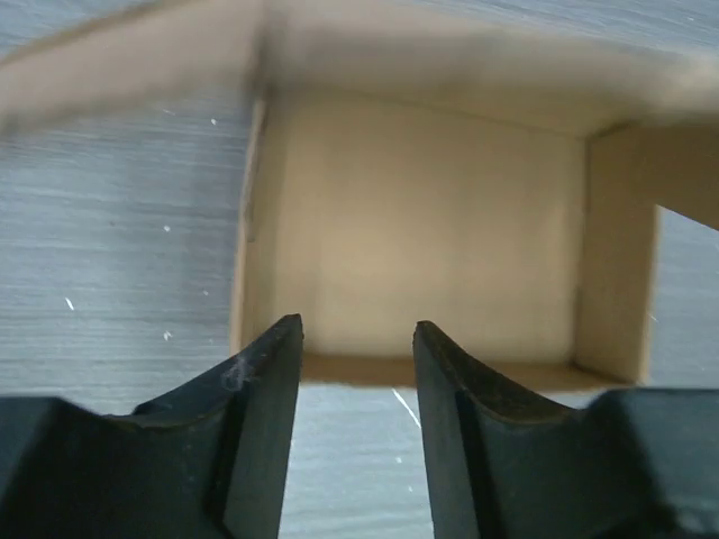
(1) How far does the camera sit from pixel [178, 328] in cm?
Solution: ~26.9 centimeters.
(2) What depth would a depth sensor at the camera report for pixel [198, 386] in cm?
Solution: ~8.7 centimeters.
(3) Is pixel [424, 384] or pixel [144, 380] the nearer one?
Solution: Pixel [424, 384].
